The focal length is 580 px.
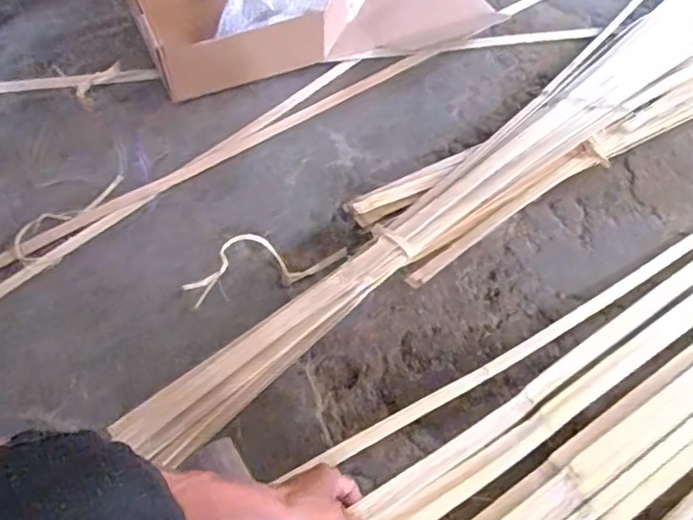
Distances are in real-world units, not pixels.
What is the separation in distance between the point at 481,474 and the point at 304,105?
59.9 centimetres

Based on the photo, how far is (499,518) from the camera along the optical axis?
1.890ft

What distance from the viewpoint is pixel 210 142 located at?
857 millimetres

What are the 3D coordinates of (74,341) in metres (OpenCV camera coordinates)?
(-0.317, 0.094, 0.702)

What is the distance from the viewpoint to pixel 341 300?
0.667 metres

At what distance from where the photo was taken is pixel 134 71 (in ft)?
2.967

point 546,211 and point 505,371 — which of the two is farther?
point 546,211

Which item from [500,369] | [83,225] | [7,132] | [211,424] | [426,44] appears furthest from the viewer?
[426,44]

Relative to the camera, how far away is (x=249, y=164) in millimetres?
845

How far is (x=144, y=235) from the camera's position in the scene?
769mm

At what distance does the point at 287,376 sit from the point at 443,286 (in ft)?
0.763

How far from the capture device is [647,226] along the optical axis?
0.821 metres

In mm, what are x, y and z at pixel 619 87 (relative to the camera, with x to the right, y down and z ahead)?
(424, -268, 873)

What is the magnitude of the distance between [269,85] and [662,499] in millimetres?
766

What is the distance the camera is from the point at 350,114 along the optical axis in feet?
3.006

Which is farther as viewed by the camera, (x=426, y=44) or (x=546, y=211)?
(x=426, y=44)

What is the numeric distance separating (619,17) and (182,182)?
82.9 centimetres

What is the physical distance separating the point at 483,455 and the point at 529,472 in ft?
0.191

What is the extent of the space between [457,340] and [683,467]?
0.892ft

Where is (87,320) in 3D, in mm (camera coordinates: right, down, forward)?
(-308, 70, 712)

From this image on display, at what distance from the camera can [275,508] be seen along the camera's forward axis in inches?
18.59

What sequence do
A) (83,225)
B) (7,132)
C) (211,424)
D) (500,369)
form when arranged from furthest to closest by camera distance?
1. (7,132)
2. (83,225)
3. (500,369)
4. (211,424)
